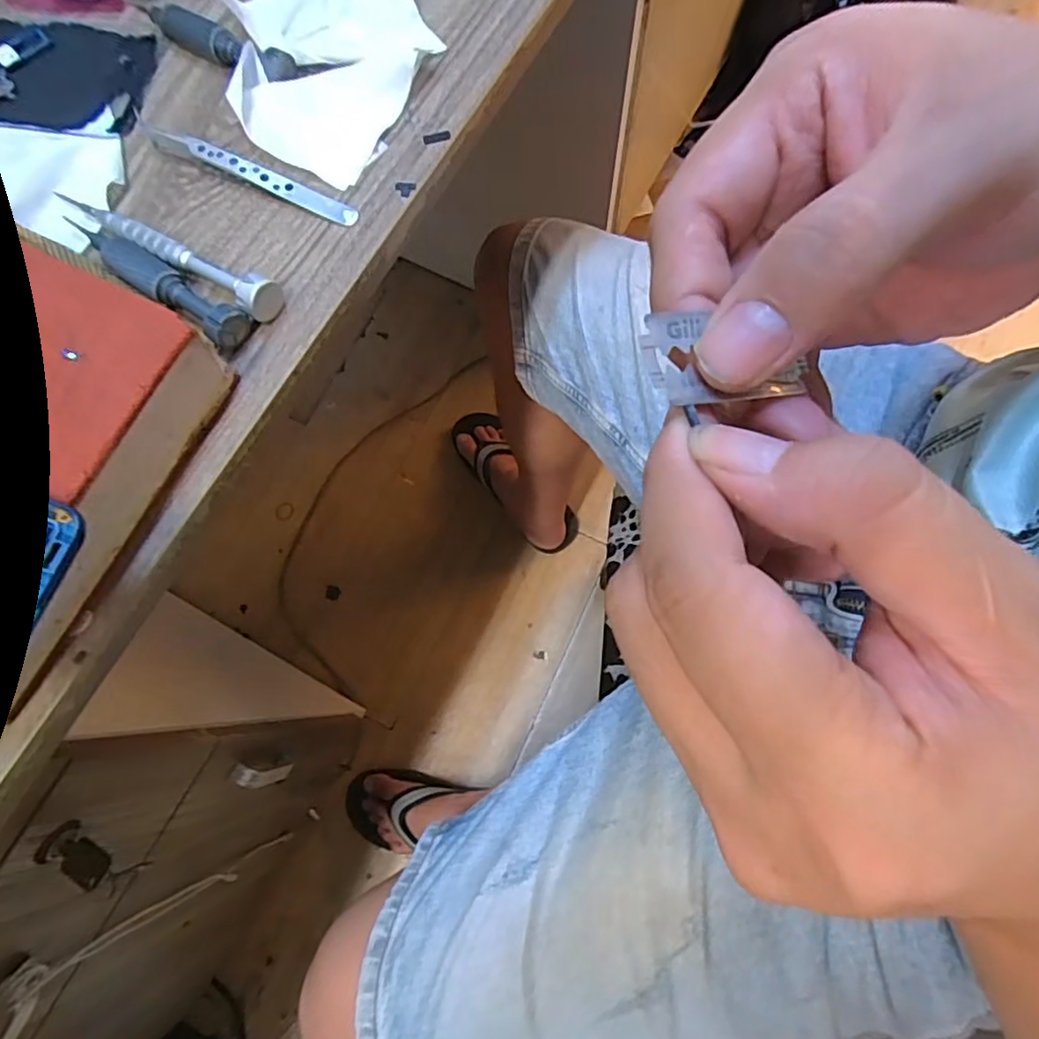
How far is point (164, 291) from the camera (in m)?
0.265
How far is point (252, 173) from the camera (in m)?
0.286
